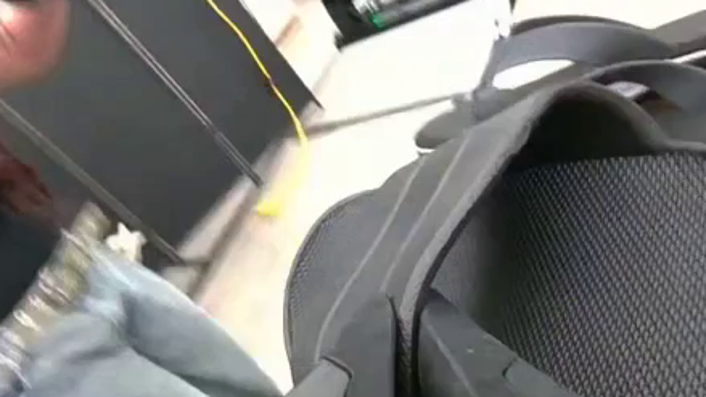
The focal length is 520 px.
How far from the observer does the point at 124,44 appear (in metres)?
2.213

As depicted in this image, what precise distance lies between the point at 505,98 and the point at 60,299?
0.527 metres

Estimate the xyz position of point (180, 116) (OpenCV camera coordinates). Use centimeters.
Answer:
(-78.9, -37.4, 240.2)

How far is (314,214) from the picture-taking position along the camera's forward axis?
2116 mm

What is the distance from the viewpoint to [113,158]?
87.52 inches

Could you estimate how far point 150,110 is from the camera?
2307mm

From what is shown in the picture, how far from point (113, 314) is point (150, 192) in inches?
71.43

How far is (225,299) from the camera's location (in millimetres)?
2052

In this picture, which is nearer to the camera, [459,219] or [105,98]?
[459,219]

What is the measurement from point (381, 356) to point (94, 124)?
2374 millimetres

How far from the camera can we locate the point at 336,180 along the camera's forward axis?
7.265ft

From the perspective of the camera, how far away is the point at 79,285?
2.011 ft

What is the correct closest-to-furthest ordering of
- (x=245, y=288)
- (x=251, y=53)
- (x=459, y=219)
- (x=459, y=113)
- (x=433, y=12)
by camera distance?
1. (x=459, y=219)
2. (x=459, y=113)
3. (x=433, y=12)
4. (x=245, y=288)
5. (x=251, y=53)

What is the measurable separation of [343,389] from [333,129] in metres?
2.528

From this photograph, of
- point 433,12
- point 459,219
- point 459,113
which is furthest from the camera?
point 433,12

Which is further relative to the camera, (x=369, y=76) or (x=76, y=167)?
(x=369, y=76)

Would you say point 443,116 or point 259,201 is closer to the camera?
point 443,116

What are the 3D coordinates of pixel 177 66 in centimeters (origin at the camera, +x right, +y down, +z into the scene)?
(-79.1, -59.2, 237.0)

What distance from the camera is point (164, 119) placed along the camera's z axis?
92.63 inches

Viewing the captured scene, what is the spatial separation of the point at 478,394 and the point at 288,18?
3.533 m

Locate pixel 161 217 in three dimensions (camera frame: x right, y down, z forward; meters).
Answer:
(-0.878, 0.090, 2.379)

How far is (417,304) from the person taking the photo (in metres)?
0.093

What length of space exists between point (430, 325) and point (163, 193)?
245.4cm
